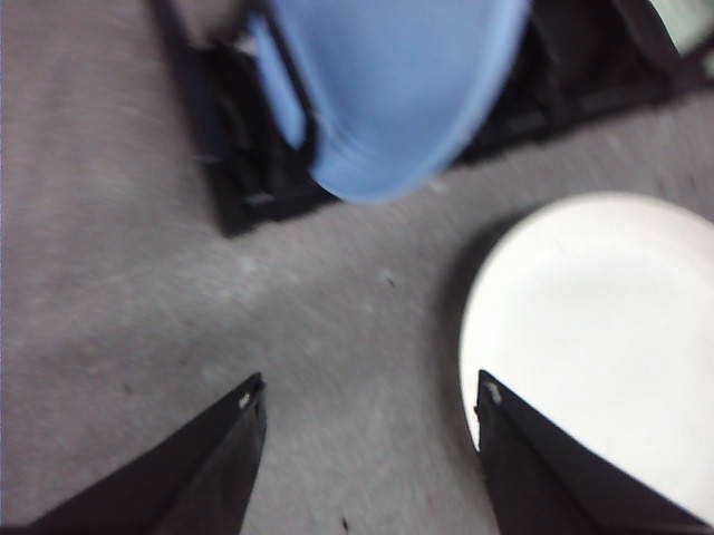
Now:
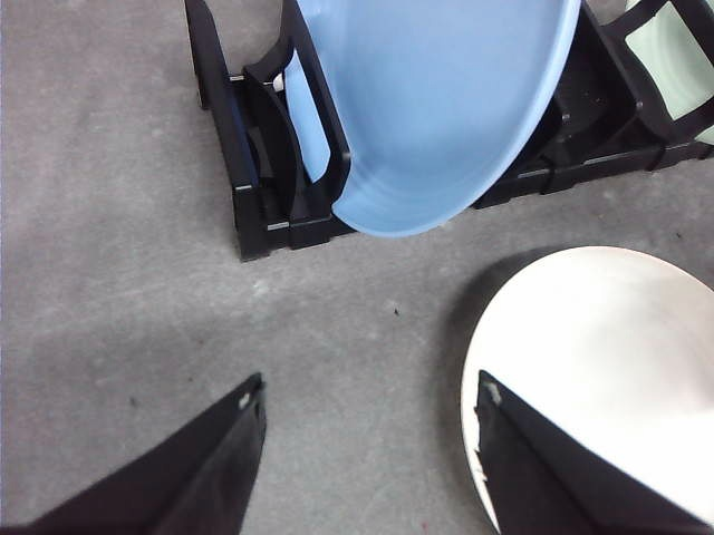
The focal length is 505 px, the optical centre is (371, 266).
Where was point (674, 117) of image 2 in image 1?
[679, 48]
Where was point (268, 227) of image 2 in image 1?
[249, 201]
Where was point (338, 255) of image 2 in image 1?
[326, 226]
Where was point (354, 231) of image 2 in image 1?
[337, 198]
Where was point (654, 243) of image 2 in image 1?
[664, 190]
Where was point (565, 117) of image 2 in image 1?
[556, 57]
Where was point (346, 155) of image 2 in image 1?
[318, 119]
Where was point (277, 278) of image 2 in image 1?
[263, 253]
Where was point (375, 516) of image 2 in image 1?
[377, 487]
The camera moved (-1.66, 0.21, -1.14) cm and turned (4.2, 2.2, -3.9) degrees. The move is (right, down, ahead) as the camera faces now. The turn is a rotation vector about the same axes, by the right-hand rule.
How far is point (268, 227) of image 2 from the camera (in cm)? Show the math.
Match in image 1: (249, 201)
Lens distortion: small
Corrected for the turn = (249, 201) rotated by (-4.2, -2.2, 3.9) degrees = (233, 229)
Shift in x = 233 - 268 = -35 px
Pixels from centre = 233 - 371 = -138 px
Depth = (focal length * move right - pixels from centre * move ahead) / shift = (505 * (-1.66) - (-138) * (-1.14)) / (-35) = (-838.3 - 157.32) / (-35) = -995.62 / (-35) = 28.4 cm
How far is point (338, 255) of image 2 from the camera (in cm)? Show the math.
Match in image 1: (326, 226)
Lens distortion: small
Corrected for the turn = (326, 226) rotated by (-4.2, -2.2, 3.9) degrees = (308, 259)
Shift in x = 308 - 338 = -30 px
Pixels from centre = 308 - 371 = -63 px
Depth = (focal length * move right - pixels from centre * move ahead) / shift = (505 * (-1.66) - (-63) * (-1.14)) / (-30) = (-838.3 - 71.82) / (-30) = -910.12 / (-30) = 30.3 cm
